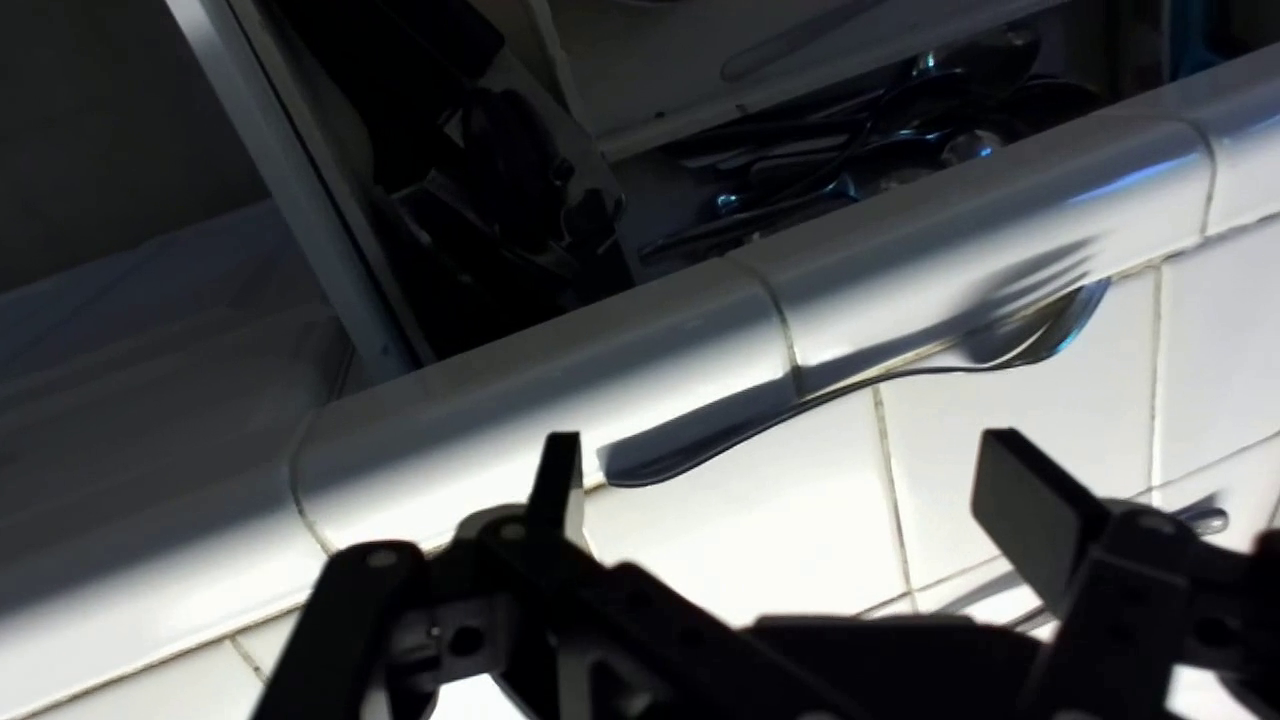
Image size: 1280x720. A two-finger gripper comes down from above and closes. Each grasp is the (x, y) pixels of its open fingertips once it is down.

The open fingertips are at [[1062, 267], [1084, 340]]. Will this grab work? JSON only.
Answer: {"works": true}

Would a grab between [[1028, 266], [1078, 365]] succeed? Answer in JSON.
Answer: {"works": true}

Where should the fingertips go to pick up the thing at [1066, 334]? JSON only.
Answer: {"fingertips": [[1017, 272], [1082, 359]]}

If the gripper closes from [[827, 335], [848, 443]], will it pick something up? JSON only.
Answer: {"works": false, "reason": "slips"}

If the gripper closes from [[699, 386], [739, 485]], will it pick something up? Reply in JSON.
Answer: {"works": true}

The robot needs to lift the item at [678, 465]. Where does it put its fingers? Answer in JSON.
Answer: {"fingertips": [[724, 399], [744, 462]]}

